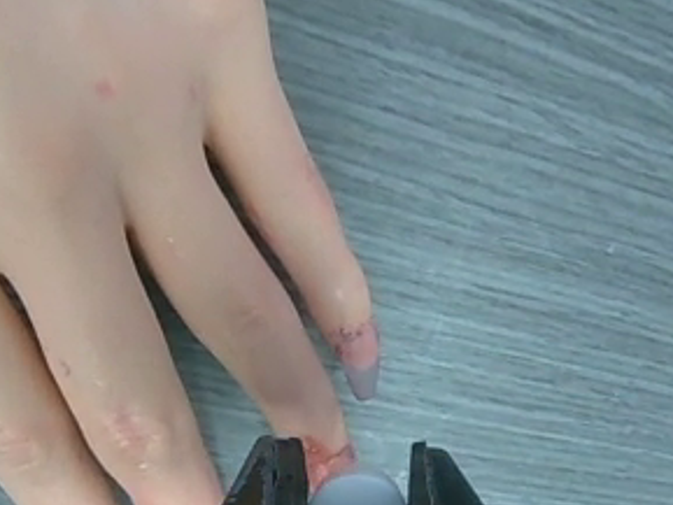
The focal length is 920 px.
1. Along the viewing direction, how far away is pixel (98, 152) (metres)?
about 0.125 metres
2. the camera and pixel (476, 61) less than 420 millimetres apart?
yes
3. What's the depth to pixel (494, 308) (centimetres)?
about 18.5 centimetres
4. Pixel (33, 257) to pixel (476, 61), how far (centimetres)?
about 8.8 centimetres
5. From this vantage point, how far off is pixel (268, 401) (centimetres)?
about 15.7 centimetres
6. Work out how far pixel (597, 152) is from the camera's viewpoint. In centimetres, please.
about 18.2 centimetres
